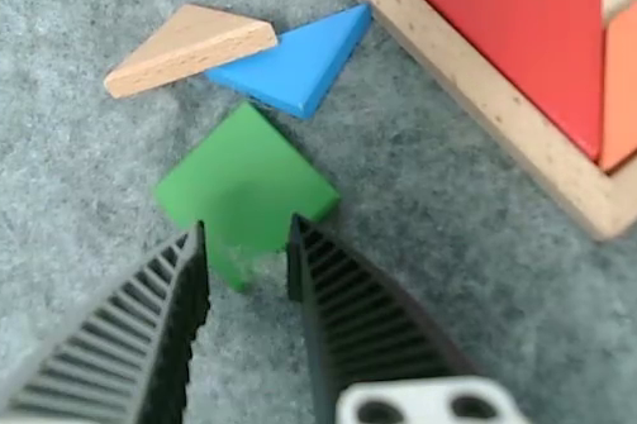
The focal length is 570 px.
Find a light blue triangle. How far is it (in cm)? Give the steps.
Pixel: (296, 65)
Edges: (283, 33), (319, 106)
Span in pixels = √((319 − 283)² + (106 − 33)²) = 81 px
Physical span ≈ 2.0 cm
Distance from the camera = focal length × physical span ÷ span in pixels = 570 × 2.0 ÷ 81 = 14.1 cm
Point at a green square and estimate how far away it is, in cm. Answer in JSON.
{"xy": [246, 189], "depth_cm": 13.4}
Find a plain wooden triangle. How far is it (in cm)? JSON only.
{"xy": [191, 47], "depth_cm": 13.6}
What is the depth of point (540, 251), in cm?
12.9
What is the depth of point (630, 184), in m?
0.119
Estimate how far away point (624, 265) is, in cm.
12.6
